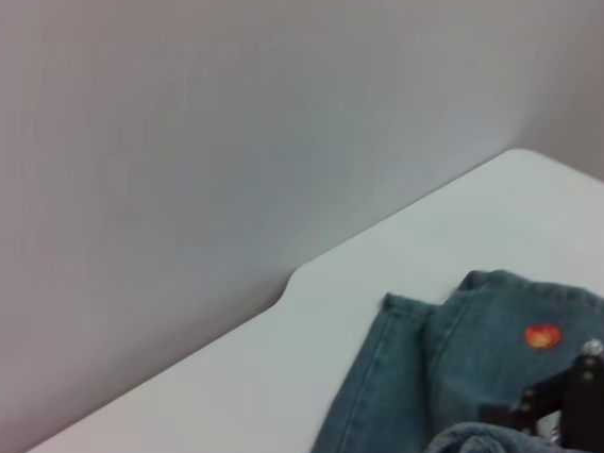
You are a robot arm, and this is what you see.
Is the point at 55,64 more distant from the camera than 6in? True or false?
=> true
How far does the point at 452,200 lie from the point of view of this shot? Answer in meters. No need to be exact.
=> about 0.73m
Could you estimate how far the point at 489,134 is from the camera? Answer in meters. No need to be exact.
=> about 0.77m
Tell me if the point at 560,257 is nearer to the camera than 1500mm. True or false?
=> true
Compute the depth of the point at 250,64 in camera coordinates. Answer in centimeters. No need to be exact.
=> about 45cm
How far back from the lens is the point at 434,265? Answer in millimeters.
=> about 633mm
